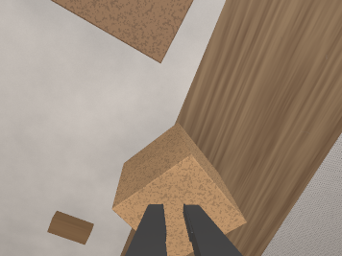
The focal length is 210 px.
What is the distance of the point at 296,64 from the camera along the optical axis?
0.684 feet

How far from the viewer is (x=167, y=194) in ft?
0.48

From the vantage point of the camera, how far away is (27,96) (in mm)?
188

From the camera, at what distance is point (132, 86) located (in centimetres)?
19.6

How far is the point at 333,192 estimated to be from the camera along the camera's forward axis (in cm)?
107.7

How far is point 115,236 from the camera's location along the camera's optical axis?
0.25m

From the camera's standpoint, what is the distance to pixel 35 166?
208 mm

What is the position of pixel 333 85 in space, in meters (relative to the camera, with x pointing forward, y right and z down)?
(0.218, 0.143, -0.036)

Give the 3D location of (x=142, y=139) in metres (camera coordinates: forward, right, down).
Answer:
(0.212, -0.032, 0.014)

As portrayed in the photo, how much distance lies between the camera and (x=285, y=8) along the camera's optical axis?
0.637 ft

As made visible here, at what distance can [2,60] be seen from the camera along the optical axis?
0.18 metres

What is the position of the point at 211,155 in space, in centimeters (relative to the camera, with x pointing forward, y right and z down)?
(22.7, 3.9, 3.1)
